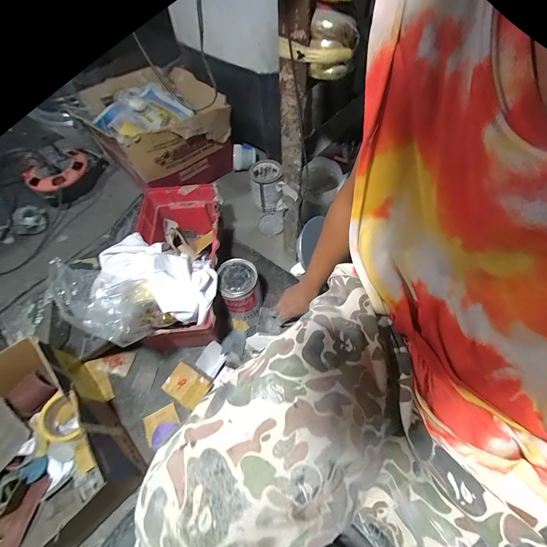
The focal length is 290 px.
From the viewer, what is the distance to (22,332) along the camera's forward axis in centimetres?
75.9

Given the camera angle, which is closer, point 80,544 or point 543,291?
point 543,291

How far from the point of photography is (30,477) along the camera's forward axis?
561 mm

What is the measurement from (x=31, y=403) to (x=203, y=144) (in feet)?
2.57

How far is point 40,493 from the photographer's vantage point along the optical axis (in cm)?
55.0

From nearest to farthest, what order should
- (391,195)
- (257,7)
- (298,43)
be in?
(391,195)
(298,43)
(257,7)

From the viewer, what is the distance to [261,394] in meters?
0.25

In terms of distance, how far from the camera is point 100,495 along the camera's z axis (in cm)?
44.1

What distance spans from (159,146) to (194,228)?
0.795 feet

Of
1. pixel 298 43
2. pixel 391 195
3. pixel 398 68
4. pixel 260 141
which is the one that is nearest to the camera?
pixel 398 68

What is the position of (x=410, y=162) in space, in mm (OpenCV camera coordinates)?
(125, -101, 262)

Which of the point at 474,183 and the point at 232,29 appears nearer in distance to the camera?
the point at 474,183

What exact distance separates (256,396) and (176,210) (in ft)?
2.29

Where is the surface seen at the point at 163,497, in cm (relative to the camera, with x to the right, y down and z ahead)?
(-7.6, 15.5, 19.9)

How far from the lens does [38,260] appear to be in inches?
35.61

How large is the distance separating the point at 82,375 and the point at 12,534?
0.27 meters

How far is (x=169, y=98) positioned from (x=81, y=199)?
0.46 m

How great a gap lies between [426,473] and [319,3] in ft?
1.82

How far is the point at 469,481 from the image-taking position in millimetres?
275

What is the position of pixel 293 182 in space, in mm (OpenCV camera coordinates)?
(42, -190, 596)

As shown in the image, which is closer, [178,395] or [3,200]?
[178,395]

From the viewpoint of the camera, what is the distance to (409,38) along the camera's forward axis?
0.636 ft

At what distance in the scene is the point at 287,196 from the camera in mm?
642
